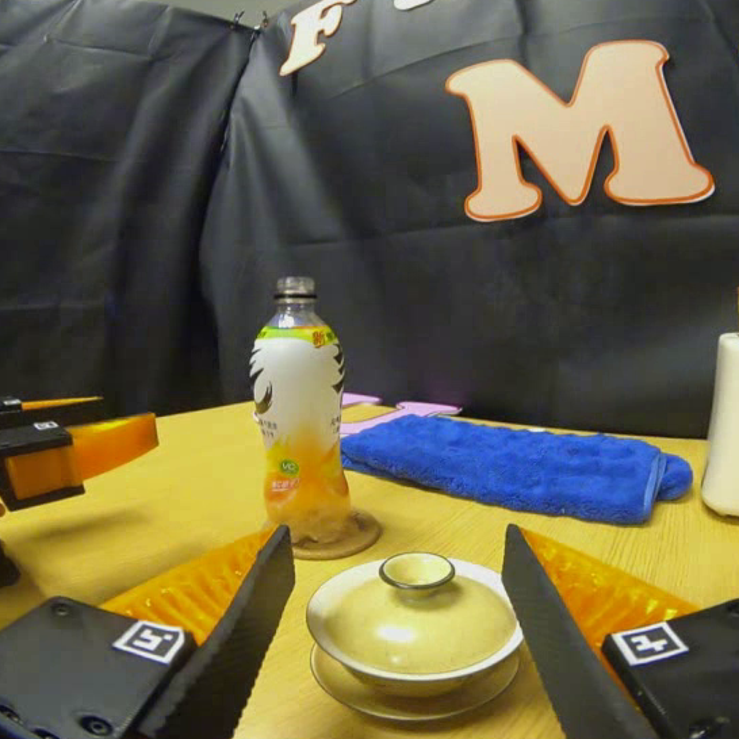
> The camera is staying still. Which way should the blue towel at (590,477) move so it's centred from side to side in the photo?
Left
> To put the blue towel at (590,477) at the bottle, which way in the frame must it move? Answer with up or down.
Up
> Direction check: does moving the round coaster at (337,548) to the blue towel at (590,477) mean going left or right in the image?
Right
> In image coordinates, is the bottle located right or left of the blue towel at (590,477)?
Left
